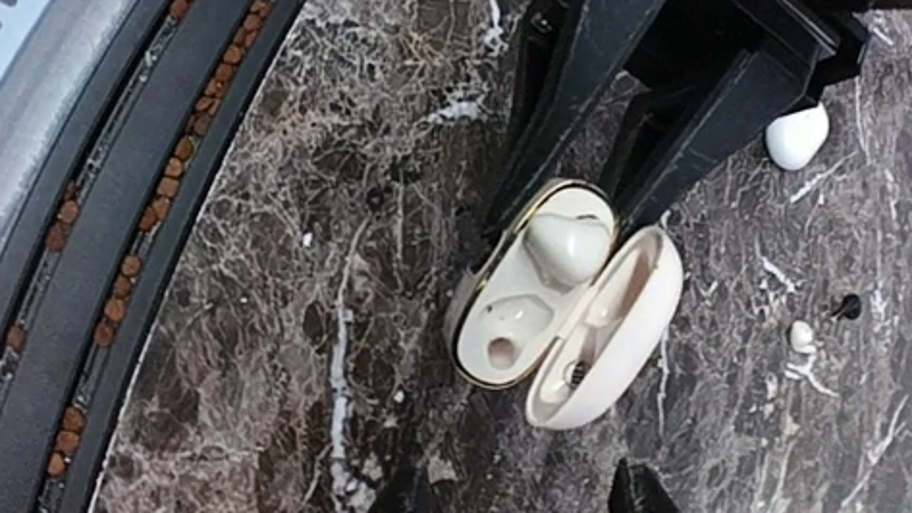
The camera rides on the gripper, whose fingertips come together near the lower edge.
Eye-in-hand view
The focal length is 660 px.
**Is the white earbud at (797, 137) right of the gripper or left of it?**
Right.

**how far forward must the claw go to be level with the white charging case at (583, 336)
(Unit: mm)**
About 52mm.

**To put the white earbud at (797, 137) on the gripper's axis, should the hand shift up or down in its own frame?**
Down.

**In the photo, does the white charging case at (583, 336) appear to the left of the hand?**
Nope.

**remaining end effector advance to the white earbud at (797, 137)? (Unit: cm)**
About 30.3cm.

